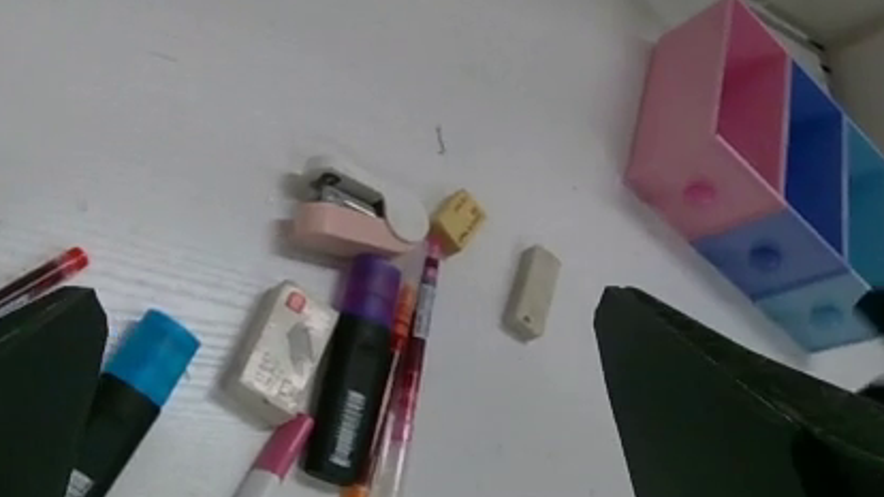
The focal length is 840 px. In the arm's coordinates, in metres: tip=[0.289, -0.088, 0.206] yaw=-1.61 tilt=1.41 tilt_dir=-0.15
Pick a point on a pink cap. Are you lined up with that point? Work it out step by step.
Pink cap: at (285, 444)
Going straight down, the gripper lands at: (42, 475)
Offset right in the image ≈ 0.093 m
Offset up in the image ≈ 0.021 m
Image right, in the arm's axes = (cos(yaw), sin(yaw)) = (cos(-1.61), sin(-1.61)) = (-0.039, -0.999)
Image up, in the arm's axes = (-sin(yaw), cos(yaw)) = (0.999, -0.039)
Move = offset right × image right + offset up × image up = 0.093 × (-0.039, -0.999) + 0.021 × (0.999, -0.039) = (0.017, -0.094) m
New position = tip + move = (0.289, -0.088) + (0.017, -0.094) = (0.306, -0.182) m
Distance to move = √(0.017² + (-0.094)²) = 0.096 m
Lined up (within 0.02 m)? 0.096 ≥ 0.02, so no
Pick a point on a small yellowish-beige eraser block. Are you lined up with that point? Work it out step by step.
Small yellowish-beige eraser block: at (455, 220)
Going straight down, the gripper lands at: (42, 475)
Offset right in the image ≈ 0.184 m
Offset up in the image ≈ 0.148 m
Image right, in the arm's axes = (cos(yaw), sin(yaw)) = (cos(-1.61), sin(-1.61)) = (-0.039, -0.999)
Image up, in the arm's axes = (-sin(yaw), cos(yaw)) = (0.999, -0.039)
Move = offset right × image right + offset up × image up = 0.184 × (-0.039, -0.999) + 0.148 × (0.999, -0.039) = (0.141, -0.190) m
New position = tip + move = (0.289, -0.088) + (0.141, -0.190) = (0.430, -0.278) m
Distance to move = √(0.141² + (-0.190)²) = 0.237 m
Lined up (within 0.02 m)? 0.237 ≥ 0.02, so no
